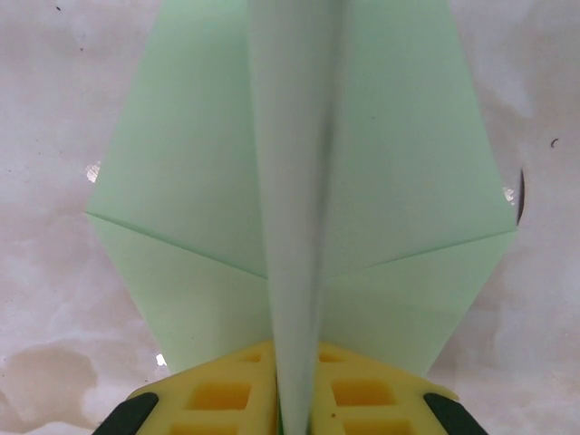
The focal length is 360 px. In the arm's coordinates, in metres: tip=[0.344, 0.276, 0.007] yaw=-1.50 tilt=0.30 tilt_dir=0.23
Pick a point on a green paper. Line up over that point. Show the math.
Green paper: at (421, 213)
Where the gripper would land: (292, 355)
Gap right in the picture ≈ 0.031 m
Gap up in the picture ≈ 0.038 m
Picture right, in the arm's axes = (cos(yaw), sin(yaw)) = (cos(-1.50), sin(-1.50)) = (0.071, -0.997)
Picture up, in the arm's axes = (-sin(yaw), cos(yaw)) = (0.997, 0.071)
Move = gap right × picture right + gap up × picture up = 0.031 × (0.071, -0.997) + 0.038 × (0.997, 0.071) = (0.040, -0.028) m
New position = tip + move = (0.344, 0.276) + (0.040, -0.028) = (0.384, 0.248) m
Distance to move = √(0.040² + (-0.028)²) = 0.049 m
Lined up to begin with (within 0.02 m)? 0.049 ≥ 0.02, so no
